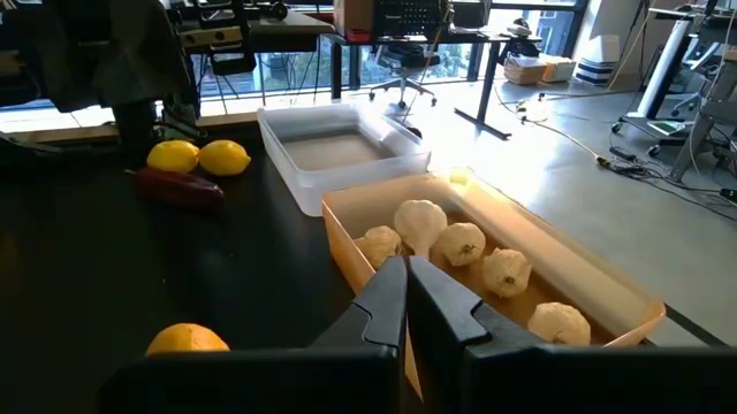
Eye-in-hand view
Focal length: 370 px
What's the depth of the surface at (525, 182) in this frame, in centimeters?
Approximately 253.7 centimeters.

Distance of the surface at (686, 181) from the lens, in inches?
Approximately 105.0 inches.

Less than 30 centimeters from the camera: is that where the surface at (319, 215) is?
No.

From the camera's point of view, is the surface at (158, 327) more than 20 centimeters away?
Yes.

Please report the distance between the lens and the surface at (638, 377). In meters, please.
Approximately 0.035 meters.

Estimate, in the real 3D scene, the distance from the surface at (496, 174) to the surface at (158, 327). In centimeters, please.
Approximately 255.7 centimeters.

